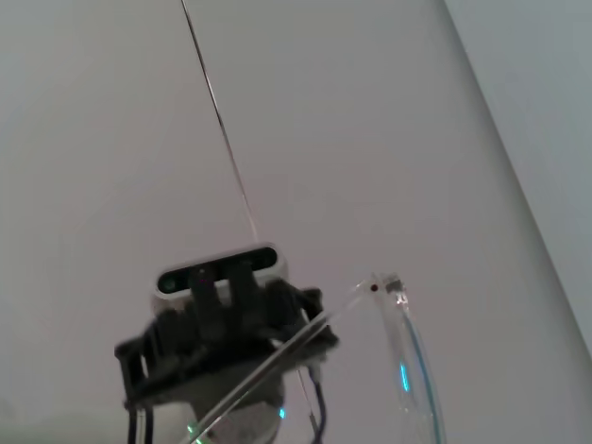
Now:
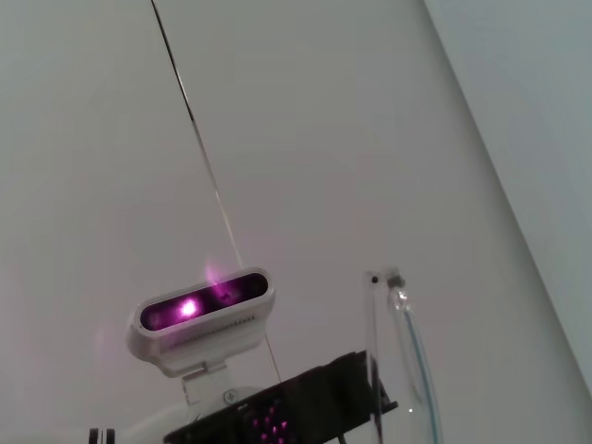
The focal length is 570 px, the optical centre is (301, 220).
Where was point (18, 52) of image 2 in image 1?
[55, 53]
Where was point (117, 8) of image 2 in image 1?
[150, 13]
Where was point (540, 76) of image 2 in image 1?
[563, 82]
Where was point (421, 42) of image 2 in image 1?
[444, 48]
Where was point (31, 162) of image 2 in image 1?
[66, 159]
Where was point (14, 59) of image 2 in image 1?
[51, 60]
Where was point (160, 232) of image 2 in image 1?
[188, 229]
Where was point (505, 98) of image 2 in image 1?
[528, 104]
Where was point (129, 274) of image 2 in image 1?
[157, 269]
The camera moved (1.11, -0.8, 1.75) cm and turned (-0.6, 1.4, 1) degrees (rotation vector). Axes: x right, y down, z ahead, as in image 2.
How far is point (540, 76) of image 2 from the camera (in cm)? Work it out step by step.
Same point in image 1: (563, 82)
Lens distortion: small
With the camera's turn undone = (563, 82) rotated by (0.6, -1.4, -1) degrees = (545, 73)
Parallax in x = 545 - 540 = 5 px, too small to triangulate
Estimated depth ≈ 60.1 cm
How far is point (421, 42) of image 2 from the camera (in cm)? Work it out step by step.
Same point in image 1: (444, 48)
Lens distortion: small
With the camera's turn undone = (444, 48) rotated by (0.6, -1.4, -1) degrees = (427, 40)
Parallax in x = 427 - 421 = 6 px, too small to triangulate
Estimated depth ≈ 78.4 cm
